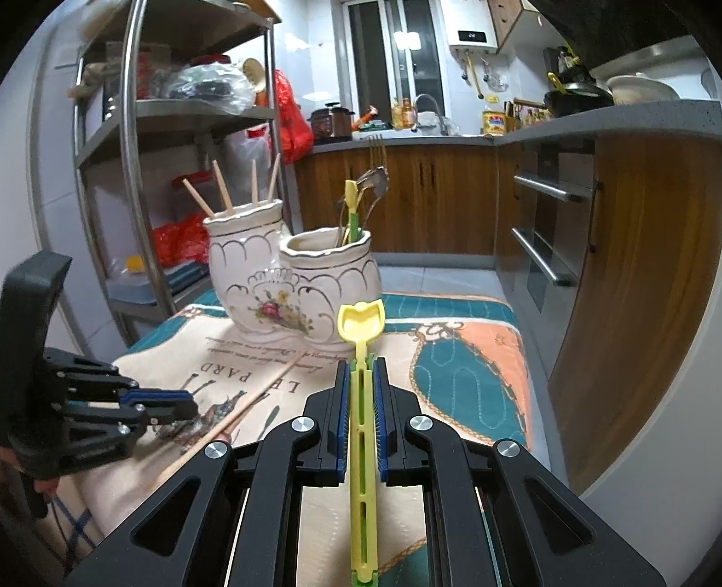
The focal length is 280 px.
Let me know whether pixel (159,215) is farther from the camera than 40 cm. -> yes
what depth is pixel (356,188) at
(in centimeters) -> Depth: 24.8 cm.
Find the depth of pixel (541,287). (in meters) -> Roughly 0.770 m from the viewpoint.
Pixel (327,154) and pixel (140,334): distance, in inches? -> About 54.0 in.
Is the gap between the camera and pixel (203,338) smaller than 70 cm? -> yes
